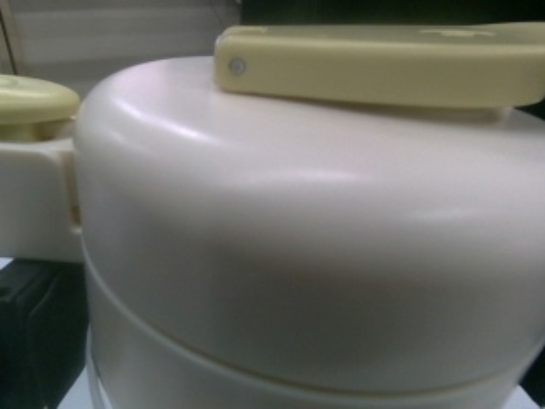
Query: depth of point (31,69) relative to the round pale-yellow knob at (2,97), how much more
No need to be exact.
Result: around 1.08m
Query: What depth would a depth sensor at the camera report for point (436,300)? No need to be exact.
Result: around 0.05m
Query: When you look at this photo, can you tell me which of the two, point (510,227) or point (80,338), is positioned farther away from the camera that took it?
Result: point (80,338)
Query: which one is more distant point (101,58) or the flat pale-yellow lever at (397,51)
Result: point (101,58)
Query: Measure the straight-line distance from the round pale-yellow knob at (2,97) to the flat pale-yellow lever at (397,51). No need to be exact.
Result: around 0.06m
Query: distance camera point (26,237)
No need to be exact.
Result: around 0.07m
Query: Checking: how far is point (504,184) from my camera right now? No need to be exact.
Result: around 0.05m
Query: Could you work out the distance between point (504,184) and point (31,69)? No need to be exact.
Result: around 1.44m
